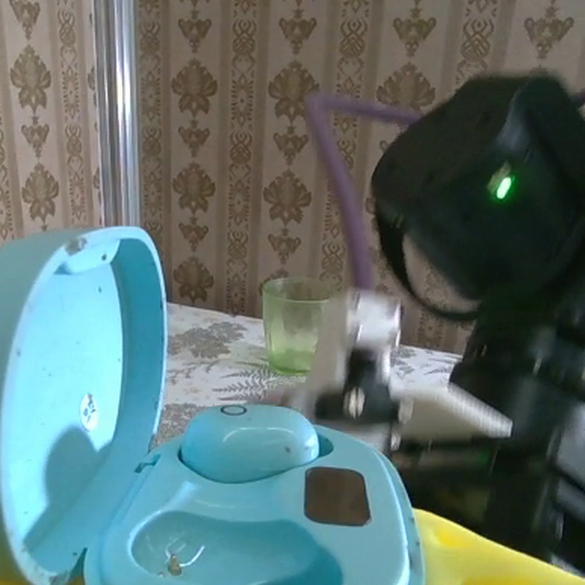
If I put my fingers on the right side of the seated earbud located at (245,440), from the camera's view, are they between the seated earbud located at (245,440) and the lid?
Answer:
no
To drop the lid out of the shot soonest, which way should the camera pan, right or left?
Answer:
right
